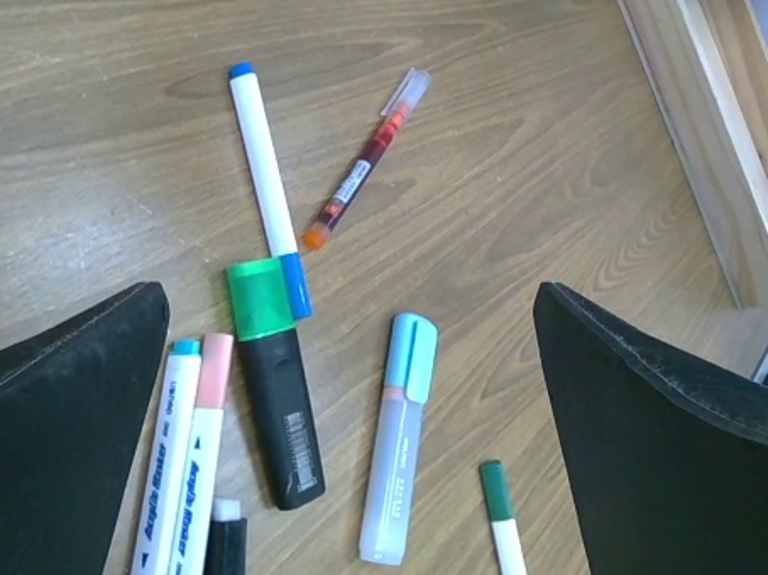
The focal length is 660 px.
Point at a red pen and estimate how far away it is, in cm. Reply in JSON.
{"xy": [411, 88], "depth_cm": 39.4}
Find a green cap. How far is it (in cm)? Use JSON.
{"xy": [257, 291], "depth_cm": 28.3}
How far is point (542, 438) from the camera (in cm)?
41.3
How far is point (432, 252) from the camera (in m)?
0.39
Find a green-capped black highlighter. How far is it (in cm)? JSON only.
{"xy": [268, 345], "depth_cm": 28.1}
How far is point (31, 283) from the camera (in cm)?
23.8
